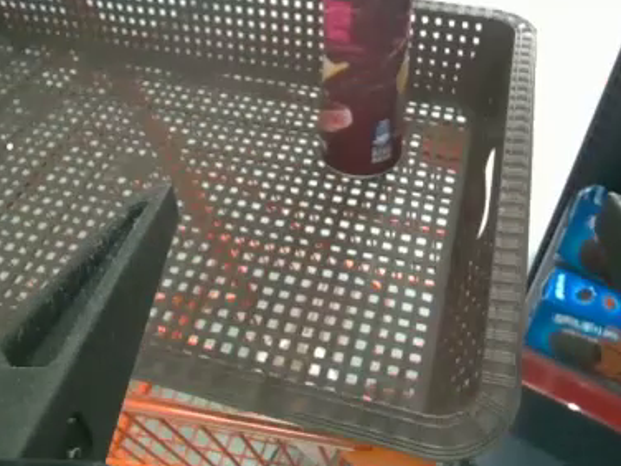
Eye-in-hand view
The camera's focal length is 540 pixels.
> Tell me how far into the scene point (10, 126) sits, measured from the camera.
~46.5 centimeters
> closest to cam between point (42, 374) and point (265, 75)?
point (42, 374)
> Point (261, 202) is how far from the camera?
~39.1 centimeters
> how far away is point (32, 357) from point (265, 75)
~43.8 centimeters
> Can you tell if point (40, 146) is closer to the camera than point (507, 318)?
no
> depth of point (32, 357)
~8.5 centimeters
